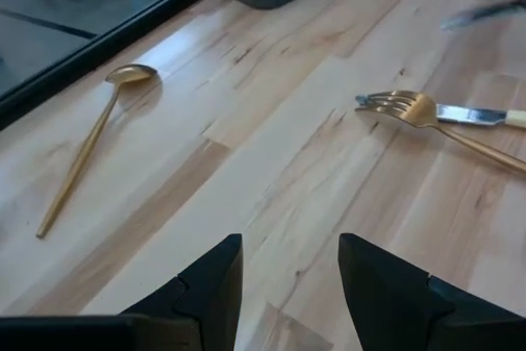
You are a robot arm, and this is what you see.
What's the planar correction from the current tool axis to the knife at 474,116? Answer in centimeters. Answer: To center the knife at 474,116 on the tool axis, the gripper moves 14.7 cm to the right and 2.3 cm up.
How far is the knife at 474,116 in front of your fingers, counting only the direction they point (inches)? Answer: 6.1 in more.
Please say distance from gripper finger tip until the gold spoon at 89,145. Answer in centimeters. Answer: 24.7 cm from the fingertips.
